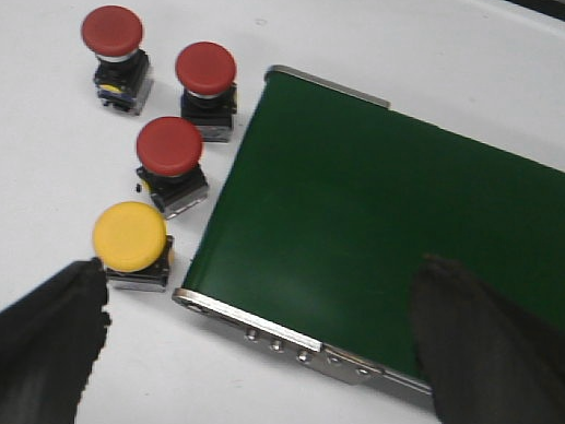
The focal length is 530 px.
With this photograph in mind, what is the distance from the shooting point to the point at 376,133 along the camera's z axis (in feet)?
1.07

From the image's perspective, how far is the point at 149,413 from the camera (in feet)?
1.05

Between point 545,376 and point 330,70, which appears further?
point 330,70

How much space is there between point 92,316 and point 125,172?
0.919ft

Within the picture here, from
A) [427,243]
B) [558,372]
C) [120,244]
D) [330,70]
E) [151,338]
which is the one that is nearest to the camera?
[558,372]

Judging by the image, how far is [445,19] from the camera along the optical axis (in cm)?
45.7

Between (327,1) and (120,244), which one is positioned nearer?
(120,244)

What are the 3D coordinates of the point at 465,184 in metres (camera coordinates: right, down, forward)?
(0.108, -0.017, 0.323)

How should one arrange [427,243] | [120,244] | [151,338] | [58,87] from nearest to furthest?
1. [120,244]
2. [427,243]
3. [151,338]
4. [58,87]

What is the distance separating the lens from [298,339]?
10.93 inches

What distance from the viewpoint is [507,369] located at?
3.28 inches

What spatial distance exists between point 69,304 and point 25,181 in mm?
301

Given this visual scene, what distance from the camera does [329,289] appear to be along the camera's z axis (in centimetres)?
29.0

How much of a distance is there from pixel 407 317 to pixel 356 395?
3.09 inches

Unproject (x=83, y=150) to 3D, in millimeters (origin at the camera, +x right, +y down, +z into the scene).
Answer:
(-141, -44, 374)

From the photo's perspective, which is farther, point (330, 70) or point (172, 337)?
point (330, 70)

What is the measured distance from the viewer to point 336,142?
1.055 ft

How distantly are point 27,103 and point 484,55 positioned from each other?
1.194 feet

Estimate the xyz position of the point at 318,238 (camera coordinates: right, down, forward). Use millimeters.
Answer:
(20, 15, 299)

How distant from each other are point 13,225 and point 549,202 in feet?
1.10

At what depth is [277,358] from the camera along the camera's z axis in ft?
1.12

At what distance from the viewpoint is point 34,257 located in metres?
0.34

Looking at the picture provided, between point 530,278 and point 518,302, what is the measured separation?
1.6cm
